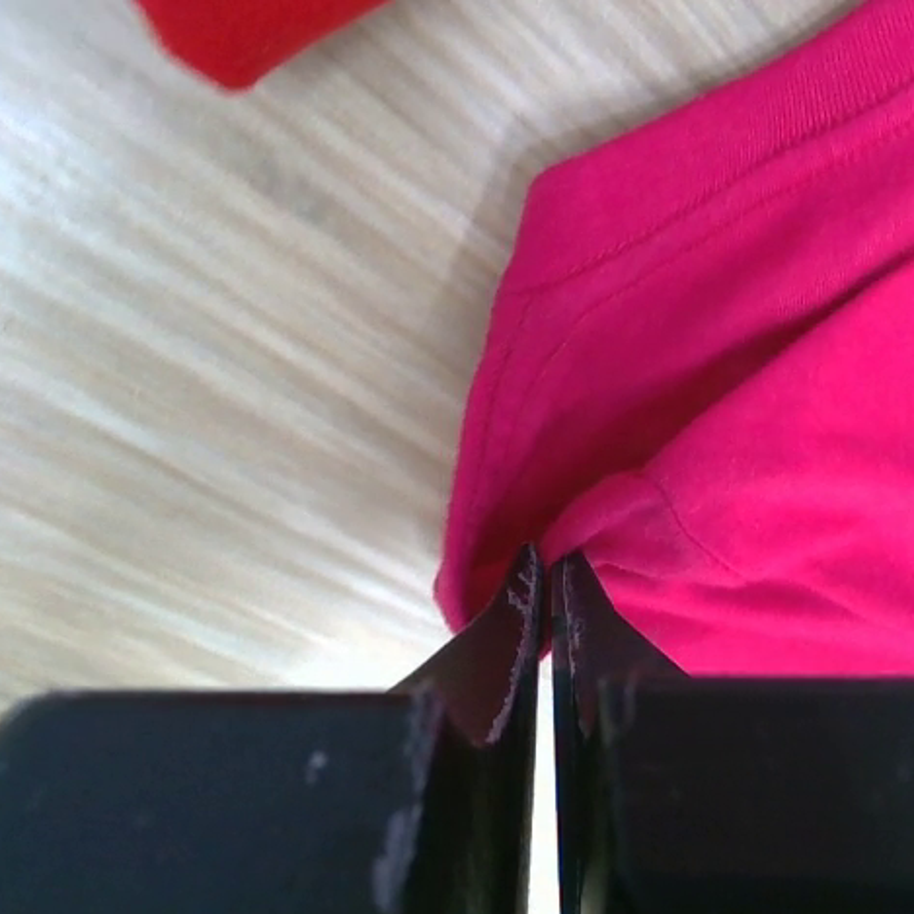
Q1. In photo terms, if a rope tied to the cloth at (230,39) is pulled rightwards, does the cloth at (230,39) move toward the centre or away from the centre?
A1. toward the centre

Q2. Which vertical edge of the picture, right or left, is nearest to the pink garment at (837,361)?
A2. right

